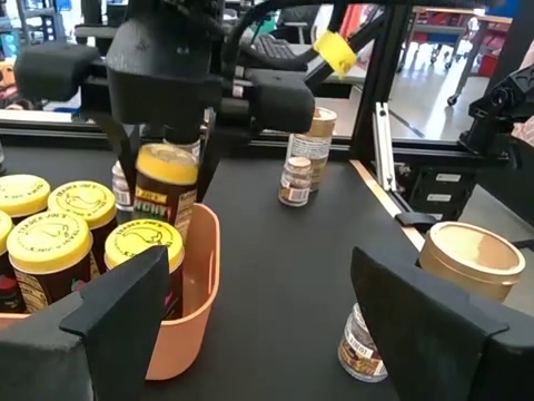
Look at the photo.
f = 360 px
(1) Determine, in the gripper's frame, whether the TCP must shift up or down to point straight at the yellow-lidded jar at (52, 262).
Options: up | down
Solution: down
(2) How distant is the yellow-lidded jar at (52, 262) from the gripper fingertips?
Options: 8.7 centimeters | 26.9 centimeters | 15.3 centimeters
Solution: 15.3 centimeters
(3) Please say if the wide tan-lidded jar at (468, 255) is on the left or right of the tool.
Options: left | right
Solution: right
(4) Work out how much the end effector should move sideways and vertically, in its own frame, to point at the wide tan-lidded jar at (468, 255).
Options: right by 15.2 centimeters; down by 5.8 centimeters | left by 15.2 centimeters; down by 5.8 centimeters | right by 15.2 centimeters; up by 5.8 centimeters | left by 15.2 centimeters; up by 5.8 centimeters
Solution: right by 15.2 centimeters; down by 5.8 centimeters
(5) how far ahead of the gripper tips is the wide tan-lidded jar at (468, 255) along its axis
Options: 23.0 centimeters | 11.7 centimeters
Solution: 11.7 centimeters
